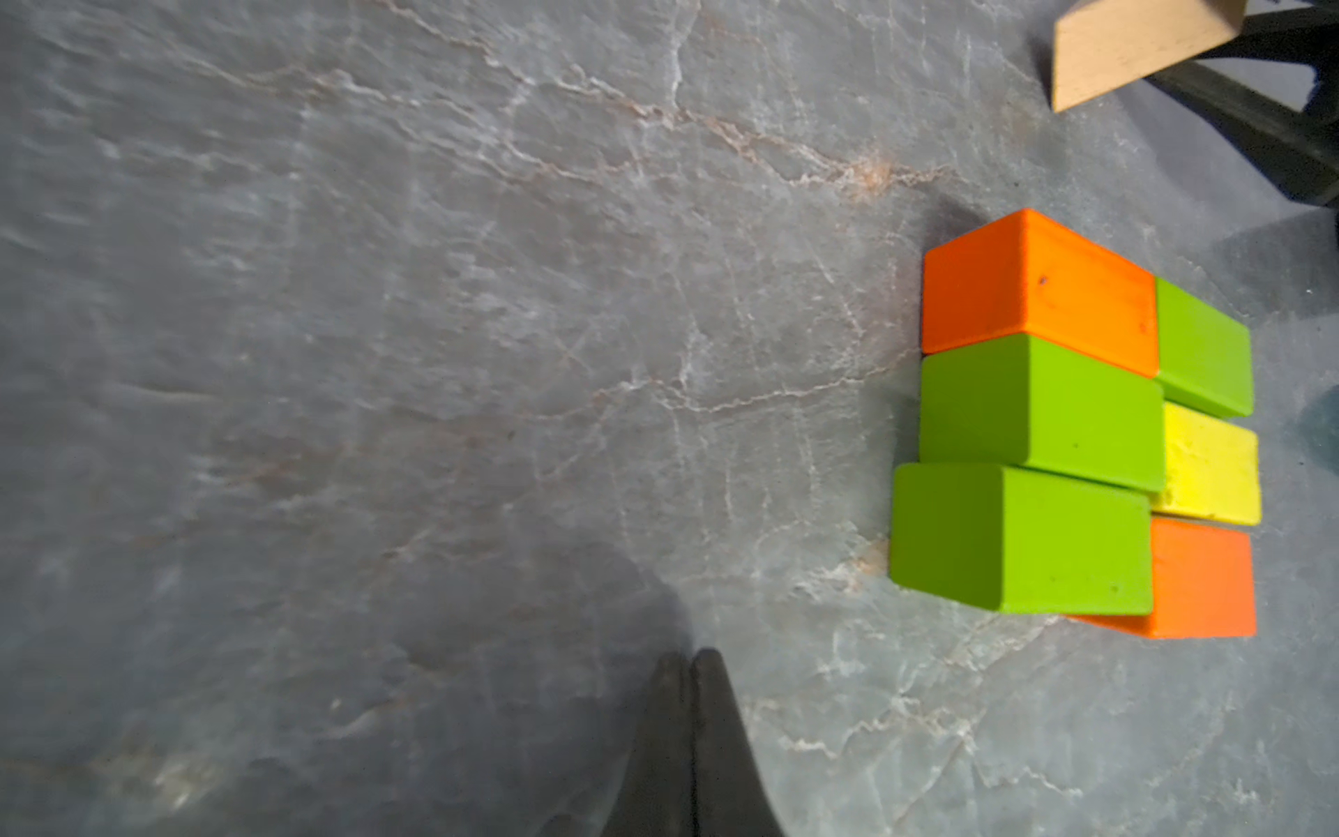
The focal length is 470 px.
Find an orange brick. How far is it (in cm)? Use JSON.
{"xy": [1025, 277], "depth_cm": 11.2}
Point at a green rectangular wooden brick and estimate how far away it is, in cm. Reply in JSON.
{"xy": [1206, 376], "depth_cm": 14.2}
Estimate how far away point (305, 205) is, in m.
0.081
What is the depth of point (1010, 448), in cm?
11.0
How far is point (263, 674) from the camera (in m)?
0.073
